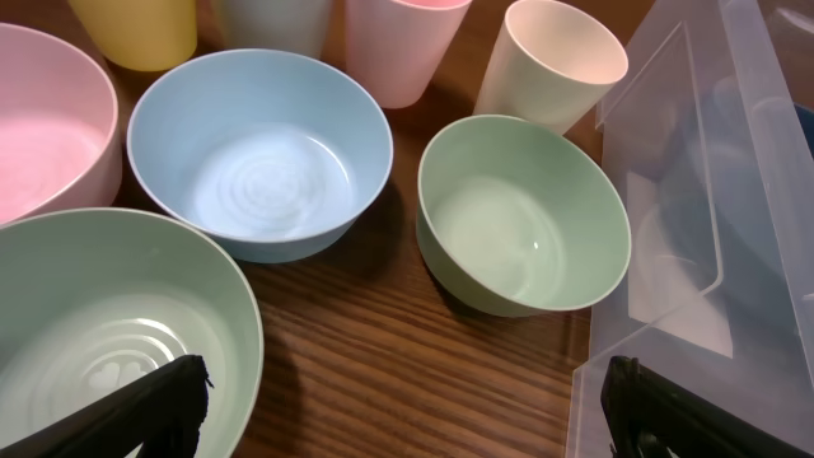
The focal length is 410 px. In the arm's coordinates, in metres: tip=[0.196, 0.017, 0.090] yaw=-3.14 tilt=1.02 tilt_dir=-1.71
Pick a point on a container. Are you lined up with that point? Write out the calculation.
Container: at (705, 313)
Where the gripper would land if it went straight down: (349, 425)
Error right in the image ≈ 0.110 m
Error up in the image ≈ 0.030 m
Image right, in the arm's axes = (cos(yaw), sin(yaw)) = (cos(-3.14), sin(-3.14)) = (-1.000, -0.002)
Image up, in the arm's axes = (-sin(yaw), cos(yaw)) = (0.002, -1.000)
Move = error right × image right + error up × image up = 0.110 × (-1.000, -0.002) + 0.030 × (0.002, -1.000) = (-0.110, -0.030) m
New position = tip + move = (0.196, 0.017) + (-0.110, -0.030) = (0.086, -0.013) m
Length of the move = √((-0.110)² + (-0.030)²) = 0.114 m
Lined up (within 0.02 m)? 0.114 ≥ 0.02, so no
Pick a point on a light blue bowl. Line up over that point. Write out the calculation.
Light blue bowl: at (261, 140)
Where the gripper would land if it went straight down: (349, 425)
Error right in the image ≈ -0.067 m
Error up in the image ≈ 0.153 m
Image right, in the arm's axes = (cos(yaw), sin(yaw)) = (cos(-3.14), sin(-3.14)) = (-1.000, -0.002)
Image up, in the arm's axes = (-sin(yaw), cos(yaw)) = (0.002, -1.000)
Move = error right × image right + error up × image up = -0.067 × (-1.000, -0.002) + 0.153 × (0.002, -1.000) = (0.067, -0.153) m
New position = tip + move = (0.196, 0.017) + (0.067, -0.153) = (0.263, -0.136) m
Length of the move = √(0.067² + (-0.153)²) = 0.167 m
Lined up already (within 0.02 m)? 0.167 ≥ 0.02, so no
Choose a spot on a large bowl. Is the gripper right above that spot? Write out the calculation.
Large bowl: at (129, 297)
Where the gripper would land if it went straight down: (349, 425)
Error right in the image ≈ -0.103 m
Error up in the image ≈ 0.047 m
Image right, in the arm's axes = (cos(yaw), sin(yaw)) = (cos(-3.14), sin(-3.14)) = (-1.000, -0.002)
Image up, in the arm's axes = (-sin(yaw), cos(yaw)) = (0.002, -1.000)
Move = error right × image right + error up × image up = -0.103 × (-1.000, -0.002) + 0.047 × (0.002, -1.000) = (0.103, -0.047) m
New position = tip + move = (0.196, 0.017) + (0.103, -0.047) = (0.299, -0.030) m
Length of the move = √(0.103² + (-0.047)²) = 0.113 m
Lined up (within 0.02 m)? 0.113 ≥ 0.02, so no
